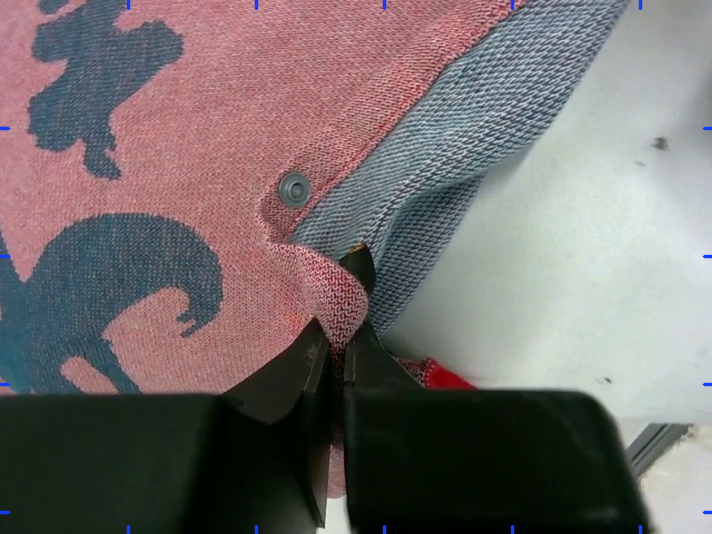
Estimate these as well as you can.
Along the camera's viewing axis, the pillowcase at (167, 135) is 18.9 centimetres out.
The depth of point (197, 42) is 18.5 centimetres.
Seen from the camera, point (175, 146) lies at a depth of 18.8 centimetres.
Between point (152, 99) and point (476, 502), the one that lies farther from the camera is point (152, 99).
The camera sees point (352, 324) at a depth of 12.5 centimetres.
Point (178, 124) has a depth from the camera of 18.8 centimetres.
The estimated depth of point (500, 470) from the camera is 3.1 centimetres.
